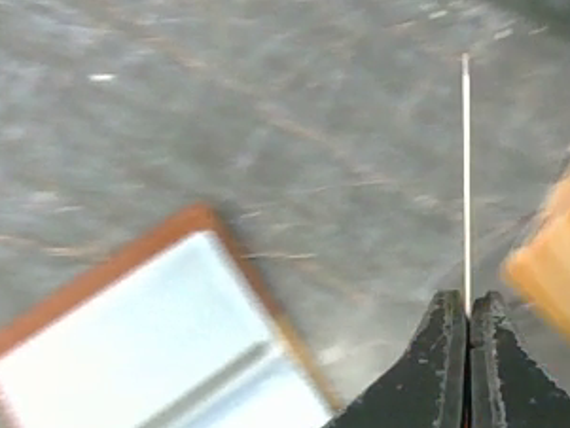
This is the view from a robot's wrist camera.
(1) quick q: point (406, 277) under 13 centimeters from the cam? Yes or no?
Solution: No.
(2) Going by depth from the camera, is point (110, 10) the nearer one relative to point (95, 353)? Yes or no?
Solution: No.
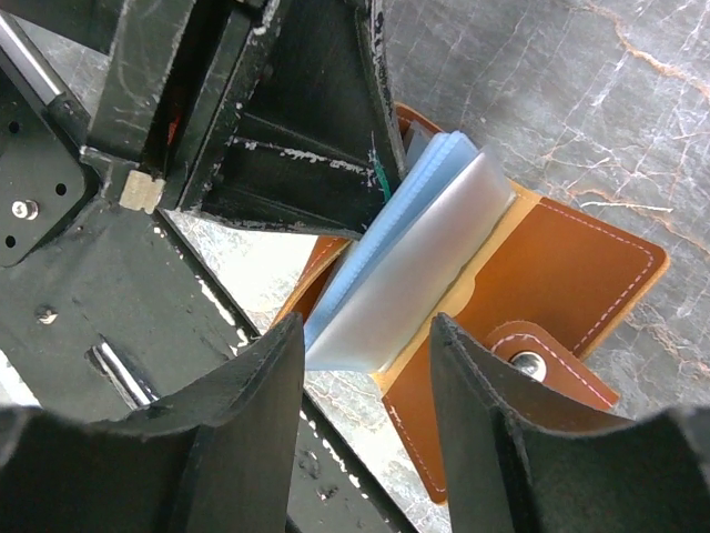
(3) quick q: point (206, 307) under 10 centimeters from the cam? Yes or no?
Solution: No.
(4) Going by depth from the camera, is point (224, 317) the nearer one relative to point (489, 395)? Yes or no?
Solution: No.
